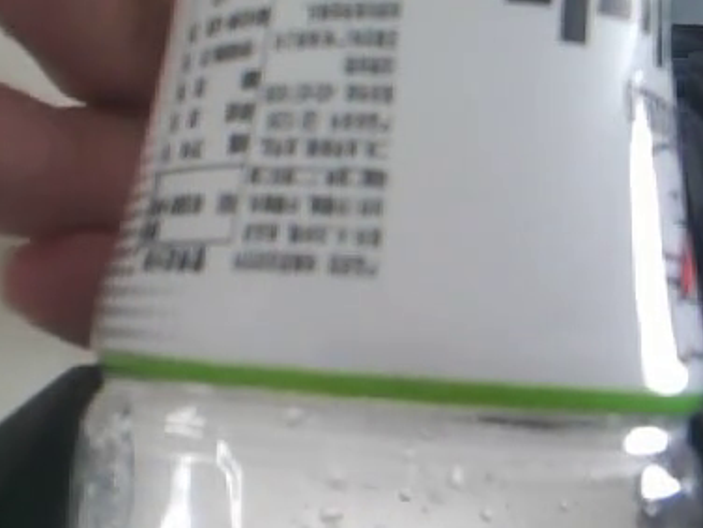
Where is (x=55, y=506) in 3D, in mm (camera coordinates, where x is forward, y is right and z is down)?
(99, -30, 25)

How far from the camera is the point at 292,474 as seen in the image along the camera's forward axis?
84 mm

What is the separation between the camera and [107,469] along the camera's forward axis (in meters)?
0.092

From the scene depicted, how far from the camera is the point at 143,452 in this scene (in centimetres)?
8.8

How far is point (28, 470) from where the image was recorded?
93mm

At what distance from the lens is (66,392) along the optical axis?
10.8cm

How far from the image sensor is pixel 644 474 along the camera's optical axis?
86 mm

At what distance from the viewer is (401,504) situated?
3.27 inches

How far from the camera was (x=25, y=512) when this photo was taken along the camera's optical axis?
9.2 centimetres

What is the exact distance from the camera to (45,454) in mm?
96
